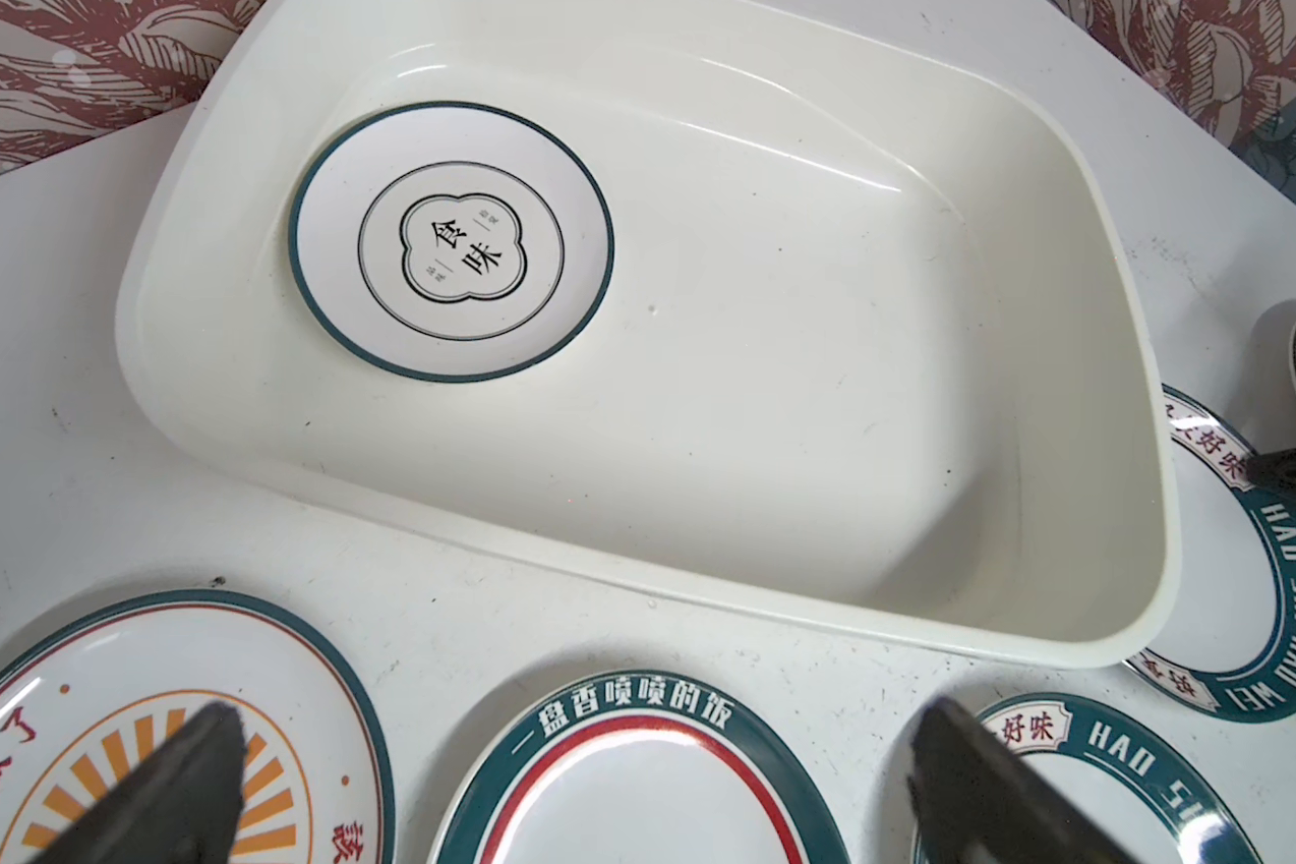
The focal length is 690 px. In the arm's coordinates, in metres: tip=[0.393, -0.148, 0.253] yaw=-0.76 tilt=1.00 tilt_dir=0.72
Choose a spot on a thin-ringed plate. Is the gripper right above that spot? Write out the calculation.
Thin-ringed plate: pixel (638, 834)
Spot straight below the gripper: (495, 761)
Gap right in the picture ~ 0.062 m
Gap up in the picture ~ -0.026 m
Picture right, in the arm's axes = (cos(yaw), sin(yaw)) = (cos(-0.76), sin(-0.76)) = (0.725, -0.689)
Picture up, in the arm's axes = (-sin(yaw), cos(yaw)) = (0.689, 0.725)
Move = gap right * picture right + gap up * picture up = 0.062 * (0.725, -0.689) + (-0.026) * (0.689, 0.725) = (0.027, -0.062) m
New position = tip + move = (0.393, -0.148) + (0.027, -0.062) = (0.420, -0.210) m
Distance to move = sqrt(0.027**2 + (-0.062)**2) = 0.068 m
Lined up (within 0.02 m)? 0.068 >= 0.02, so no
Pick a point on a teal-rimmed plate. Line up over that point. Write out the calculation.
Teal-rimmed plate: pixel (1126, 780)
Spot straight below the gripper: (495, 761)
Gap right in the picture ~ 0.304 m
Gap up in the picture ~ -0.011 m
Picture right, in the arm's axes = (cos(yaw), sin(yaw)) = (cos(-0.76), sin(-0.76)) = (0.725, -0.689)
Picture up, in the arm's axes = (-sin(yaw), cos(yaw)) = (0.689, 0.725)
Move = gap right * picture right + gap up * picture up = 0.304 * (0.725, -0.689) + (-0.011) * (0.689, 0.725) = (0.213, -0.217) m
New position = tip + move = (0.393, -0.148) + (0.213, -0.217) = (0.606, -0.365) m
Distance to move = sqrt(0.213**2 + (-0.217)**2) = 0.304 m
Lined up to begin with (within 0.02 m)? 0.304 >= 0.02, so no
